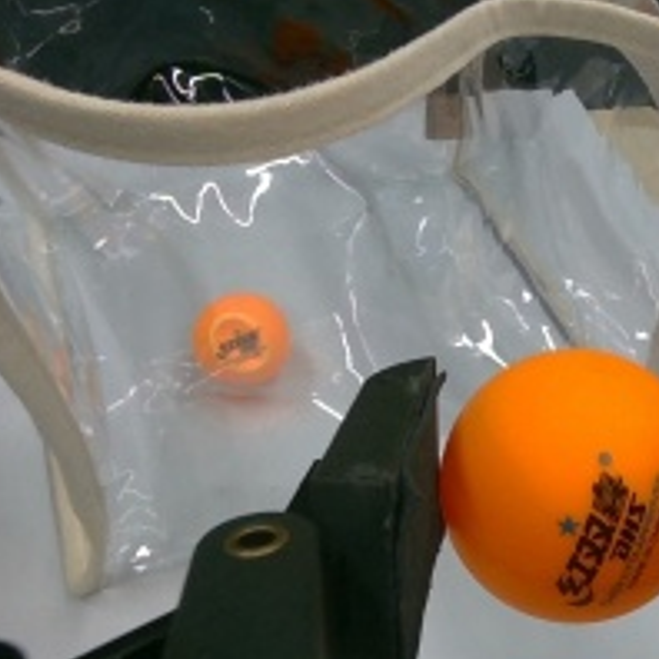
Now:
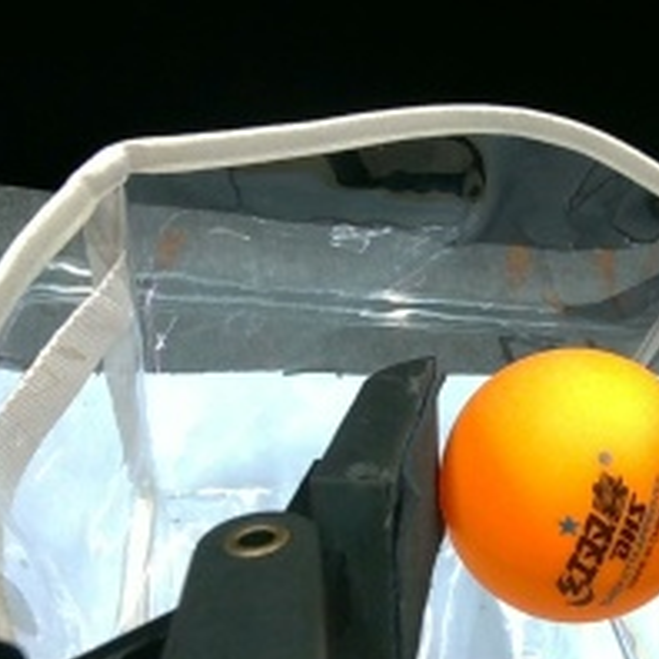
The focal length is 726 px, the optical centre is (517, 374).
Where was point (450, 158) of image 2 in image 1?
out of view
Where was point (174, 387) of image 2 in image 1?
hidden
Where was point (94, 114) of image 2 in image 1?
out of view
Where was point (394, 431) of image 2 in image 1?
on the gripper
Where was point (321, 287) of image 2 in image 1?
out of view
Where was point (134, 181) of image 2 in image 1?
out of view
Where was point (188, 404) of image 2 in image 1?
hidden
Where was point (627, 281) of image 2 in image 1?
out of view
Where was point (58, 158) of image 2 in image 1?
out of view
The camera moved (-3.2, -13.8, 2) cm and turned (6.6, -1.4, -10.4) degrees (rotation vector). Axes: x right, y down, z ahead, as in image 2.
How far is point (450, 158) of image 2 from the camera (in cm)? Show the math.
Same point in image 1: out of view, so can't triangulate
Depth ≈ 27.7 cm
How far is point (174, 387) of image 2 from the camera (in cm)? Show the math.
Same point in image 1: hidden, so can't triangulate
Depth ≈ 38.6 cm
